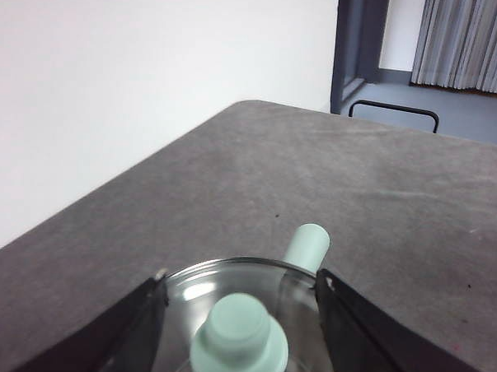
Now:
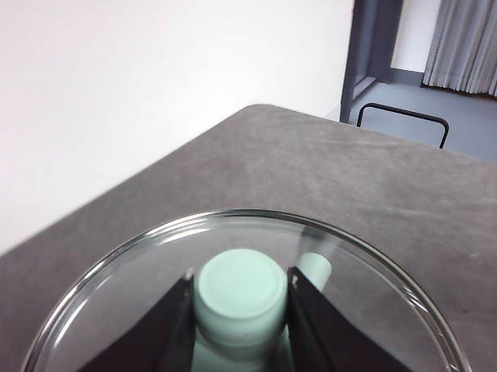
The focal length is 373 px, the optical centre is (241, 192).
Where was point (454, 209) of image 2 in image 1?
[449, 188]
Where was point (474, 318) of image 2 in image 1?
[477, 292]
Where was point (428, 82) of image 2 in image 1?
[416, 81]
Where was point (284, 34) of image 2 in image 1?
[268, 31]
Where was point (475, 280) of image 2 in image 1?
[476, 255]
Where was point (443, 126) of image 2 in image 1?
[432, 118]
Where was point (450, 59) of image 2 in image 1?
[436, 56]
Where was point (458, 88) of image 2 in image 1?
[446, 85]
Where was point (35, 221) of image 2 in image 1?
[18, 223]
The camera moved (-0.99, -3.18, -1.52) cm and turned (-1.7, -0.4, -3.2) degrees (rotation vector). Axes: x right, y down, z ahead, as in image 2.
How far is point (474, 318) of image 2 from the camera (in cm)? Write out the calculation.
Match in image 1: (477, 292)
Lens distortion: small
Without the rotation = (477, 292) rotated by (1.7, 0.4, 3.2) degrees = (473, 294)
Disparity in y = 294 - 318 = -24 px
Pixels from centre = 294 - 192 = 102 px
Depth = (focal length * move down - pixels from centre * move ahead) / disparity = (373 * (-3.18) - 102 * (-1.52)) / (-24) = (-1186.14 - (-155.04)) / (-24) = -1031.1 / (-24) = 43.0 cm
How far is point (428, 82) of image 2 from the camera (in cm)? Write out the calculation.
Match in image 1: (416, 81)
Lens distortion: small
Without the rotation = (416, 81) rotated by (1.7, 0.4, 3.2) degrees = (427, 79)
Disparity in y = 79 - 82 = -3 px, too small to triangulate
Depth by eye ≈ 304.9 cm
